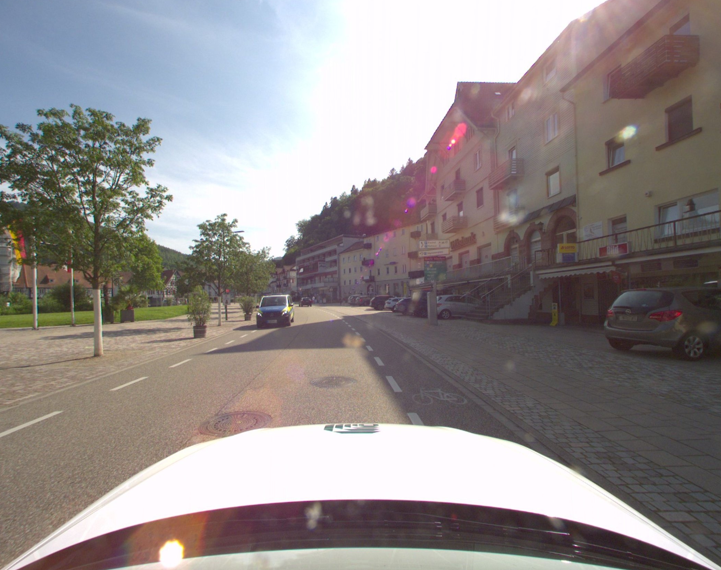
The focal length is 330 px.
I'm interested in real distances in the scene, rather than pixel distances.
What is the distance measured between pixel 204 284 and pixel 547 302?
2109 cm

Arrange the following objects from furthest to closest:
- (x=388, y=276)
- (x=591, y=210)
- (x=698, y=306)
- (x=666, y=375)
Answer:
(x=388, y=276) → (x=591, y=210) → (x=698, y=306) → (x=666, y=375)

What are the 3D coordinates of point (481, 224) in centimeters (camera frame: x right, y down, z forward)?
(1023, -503, 2907)

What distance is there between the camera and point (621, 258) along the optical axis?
13.0 meters

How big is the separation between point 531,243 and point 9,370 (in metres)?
25.4

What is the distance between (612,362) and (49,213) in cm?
1514

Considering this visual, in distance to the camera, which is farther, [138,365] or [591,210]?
[591,210]

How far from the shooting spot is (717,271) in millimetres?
12129

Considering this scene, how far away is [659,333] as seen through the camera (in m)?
7.40

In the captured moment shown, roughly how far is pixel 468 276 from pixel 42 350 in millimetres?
24749

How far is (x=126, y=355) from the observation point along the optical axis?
9822 mm

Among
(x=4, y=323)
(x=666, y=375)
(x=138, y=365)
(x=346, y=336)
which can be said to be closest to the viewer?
(x=666, y=375)

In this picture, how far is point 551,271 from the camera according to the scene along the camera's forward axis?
16.8 meters

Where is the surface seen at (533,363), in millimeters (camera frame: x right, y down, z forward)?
(3769, 1701, 7396)

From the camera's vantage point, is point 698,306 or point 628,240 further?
point 628,240

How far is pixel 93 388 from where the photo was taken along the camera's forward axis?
6012 millimetres

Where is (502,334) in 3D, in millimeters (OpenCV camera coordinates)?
(5262, 1824, 12615)

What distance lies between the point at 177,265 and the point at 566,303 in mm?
23438

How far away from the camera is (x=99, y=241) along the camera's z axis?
989 cm

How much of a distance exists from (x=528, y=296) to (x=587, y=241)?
4059 millimetres

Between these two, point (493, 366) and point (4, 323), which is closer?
point (493, 366)

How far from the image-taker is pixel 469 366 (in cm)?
733

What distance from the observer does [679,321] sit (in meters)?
7.28
